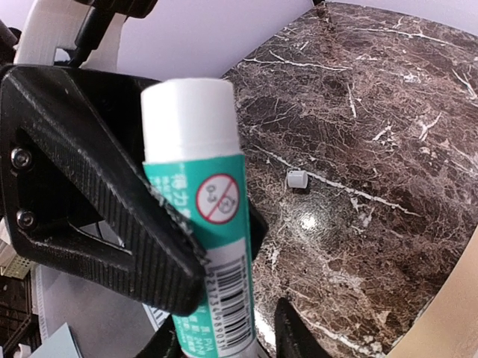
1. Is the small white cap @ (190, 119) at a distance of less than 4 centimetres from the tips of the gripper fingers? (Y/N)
N
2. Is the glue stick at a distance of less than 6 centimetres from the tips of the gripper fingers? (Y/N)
N
